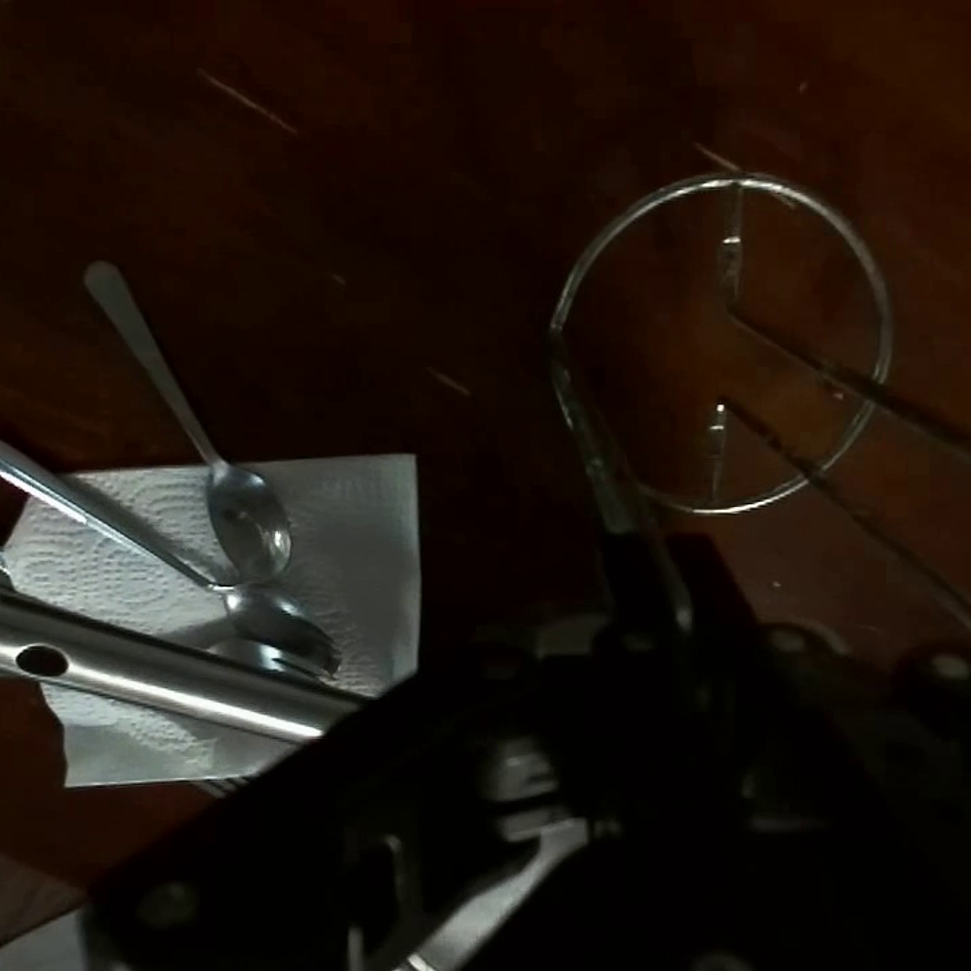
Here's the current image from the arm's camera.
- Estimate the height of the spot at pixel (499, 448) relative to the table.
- ~0.0cm
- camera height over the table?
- ~37.6cm
